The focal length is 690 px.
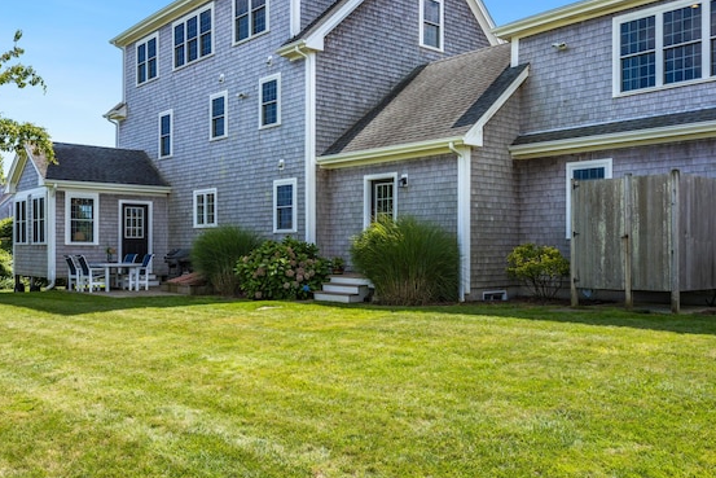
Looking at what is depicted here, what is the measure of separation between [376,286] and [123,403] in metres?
7.98

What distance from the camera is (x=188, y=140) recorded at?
2069cm

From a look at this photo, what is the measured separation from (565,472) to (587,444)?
0.49 meters

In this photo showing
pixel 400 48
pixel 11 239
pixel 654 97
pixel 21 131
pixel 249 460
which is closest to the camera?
pixel 249 460

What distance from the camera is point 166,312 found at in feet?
37.1

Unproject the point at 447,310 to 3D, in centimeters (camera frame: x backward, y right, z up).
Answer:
(-1111, 142, -113)

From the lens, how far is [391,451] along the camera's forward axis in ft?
13.3

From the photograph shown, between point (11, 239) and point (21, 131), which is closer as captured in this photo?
point (21, 131)

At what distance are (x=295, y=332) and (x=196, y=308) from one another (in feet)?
12.7

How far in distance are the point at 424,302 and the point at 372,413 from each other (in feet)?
25.5

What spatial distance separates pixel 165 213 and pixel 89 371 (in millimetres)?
15432

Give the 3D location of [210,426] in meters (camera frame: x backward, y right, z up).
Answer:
(-4.59, -0.98, -1.24)

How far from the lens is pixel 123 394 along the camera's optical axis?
548cm

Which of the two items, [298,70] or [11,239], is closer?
[298,70]

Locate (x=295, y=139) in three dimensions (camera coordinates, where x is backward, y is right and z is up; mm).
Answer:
(-16691, -1501, 2407)

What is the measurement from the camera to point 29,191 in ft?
66.4

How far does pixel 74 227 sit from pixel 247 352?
1402cm

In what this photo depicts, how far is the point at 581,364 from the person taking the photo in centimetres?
630

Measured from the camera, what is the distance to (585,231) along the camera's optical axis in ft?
36.8

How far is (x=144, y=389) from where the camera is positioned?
5.65 metres

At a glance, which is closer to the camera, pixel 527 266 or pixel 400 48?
pixel 527 266

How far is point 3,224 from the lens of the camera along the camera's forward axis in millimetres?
31958

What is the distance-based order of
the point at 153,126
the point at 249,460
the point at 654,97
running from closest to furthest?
the point at 249,460 → the point at 654,97 → the point at 153,126
